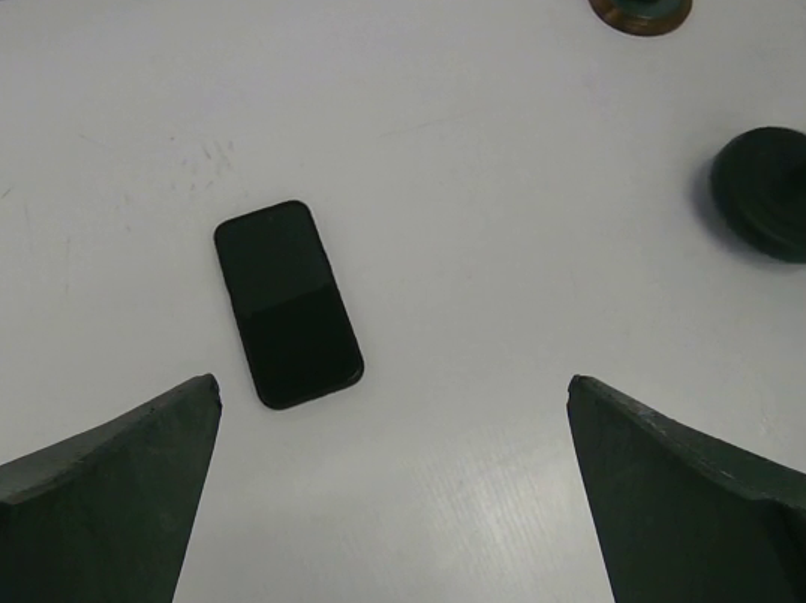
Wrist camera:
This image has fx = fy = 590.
Input: Reading the photo left to right like a line of English text, do you come to the black stand seen at (787, 193) after or before the photo's centre?
Output: After.
Input: With pixel columns counted from the left edge, is the centre column minus the black stand seen at (787, 193)'s column positive or negative?
Output: Negative.
